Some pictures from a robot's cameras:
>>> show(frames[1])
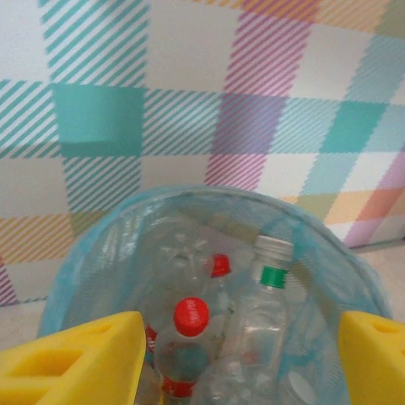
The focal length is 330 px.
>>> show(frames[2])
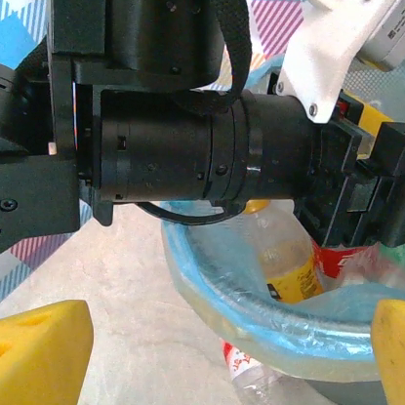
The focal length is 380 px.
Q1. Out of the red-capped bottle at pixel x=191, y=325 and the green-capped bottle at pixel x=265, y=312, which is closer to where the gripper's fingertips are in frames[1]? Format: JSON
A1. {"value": "red-capped bottle"}

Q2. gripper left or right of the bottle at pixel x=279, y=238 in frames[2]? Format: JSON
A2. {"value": "left"}

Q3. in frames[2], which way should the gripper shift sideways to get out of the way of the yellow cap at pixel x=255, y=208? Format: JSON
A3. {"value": "left"}

